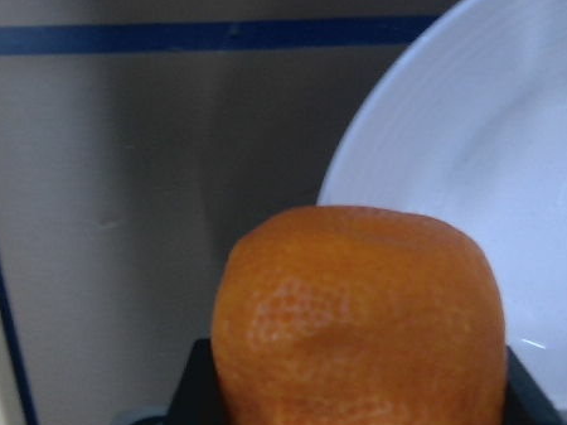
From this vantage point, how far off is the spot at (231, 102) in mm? 207
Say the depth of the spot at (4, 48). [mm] 197
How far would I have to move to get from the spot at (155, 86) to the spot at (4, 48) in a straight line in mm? 51
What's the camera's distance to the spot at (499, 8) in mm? 166
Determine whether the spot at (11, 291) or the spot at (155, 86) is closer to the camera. spot at (155, 86)
